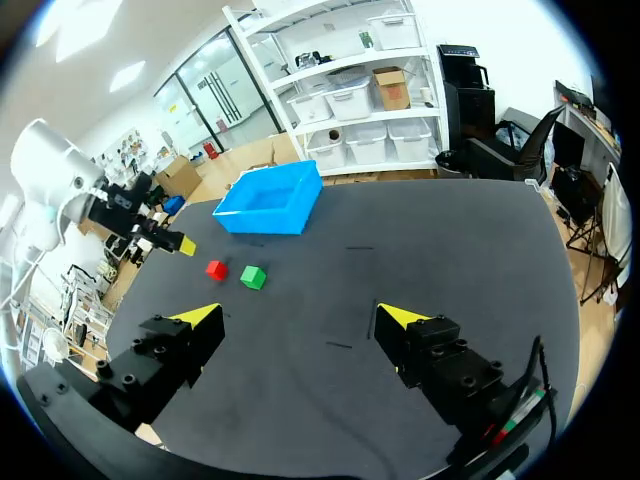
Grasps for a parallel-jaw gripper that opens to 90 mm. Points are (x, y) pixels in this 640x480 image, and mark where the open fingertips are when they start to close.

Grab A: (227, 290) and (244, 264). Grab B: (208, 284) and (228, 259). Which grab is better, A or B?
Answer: B

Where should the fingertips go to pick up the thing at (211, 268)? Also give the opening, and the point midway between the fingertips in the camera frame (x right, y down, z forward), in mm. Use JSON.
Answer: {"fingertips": [[210, 282], [227, 262]], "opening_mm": 58, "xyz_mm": [-192, 83, 423]}

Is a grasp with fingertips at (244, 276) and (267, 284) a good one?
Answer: Yes

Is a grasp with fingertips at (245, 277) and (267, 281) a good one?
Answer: Yes

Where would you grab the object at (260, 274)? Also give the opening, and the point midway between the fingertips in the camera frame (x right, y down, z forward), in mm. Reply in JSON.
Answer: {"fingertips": [[246, 296], [264, 264]], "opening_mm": 71, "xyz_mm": [-95, 84, 370]}

